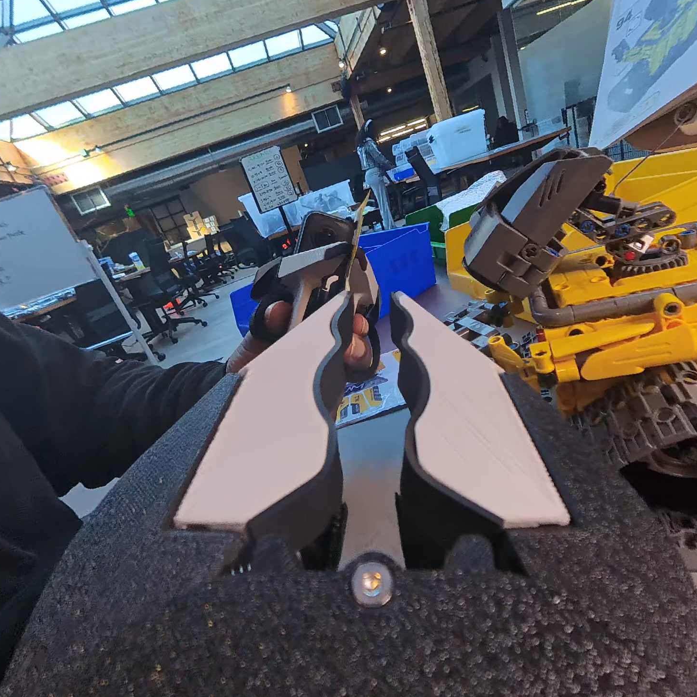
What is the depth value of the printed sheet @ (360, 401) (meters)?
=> 0.39 m
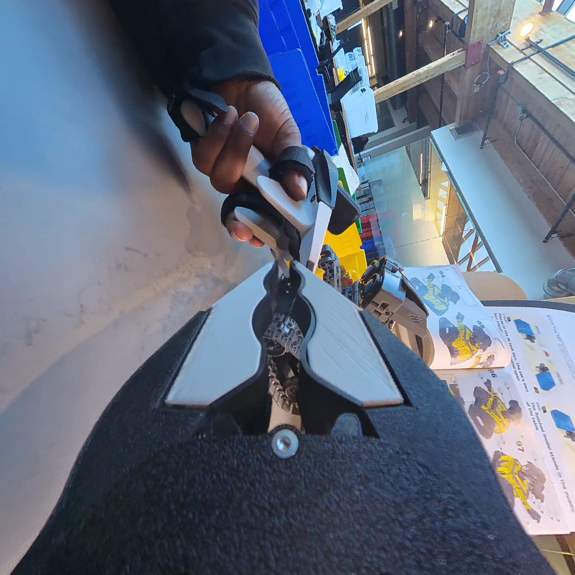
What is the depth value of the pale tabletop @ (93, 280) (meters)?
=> 0.13 m
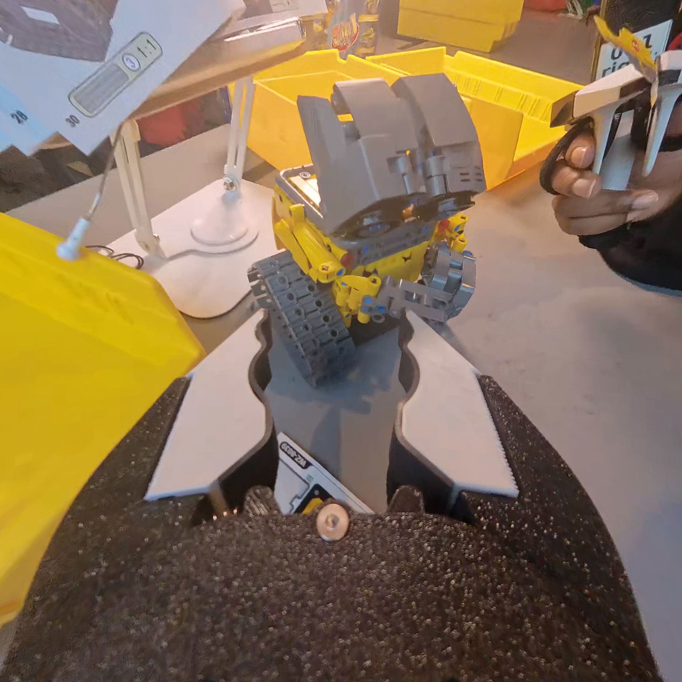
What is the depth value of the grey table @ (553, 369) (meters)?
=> 0.26 m
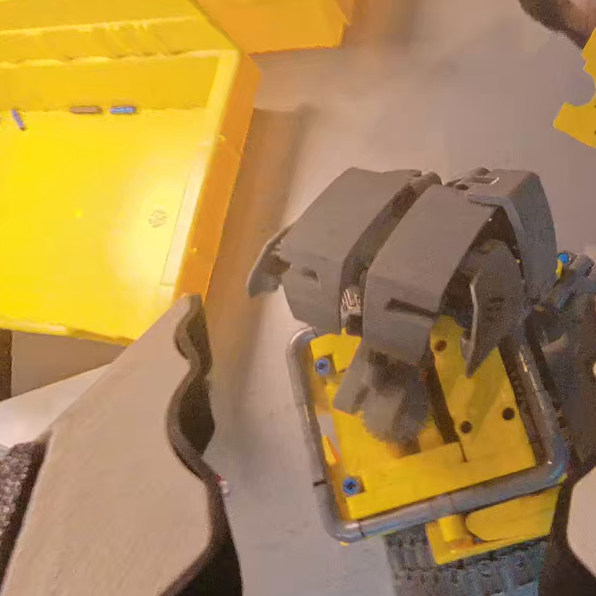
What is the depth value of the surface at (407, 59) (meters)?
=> 0.40 m
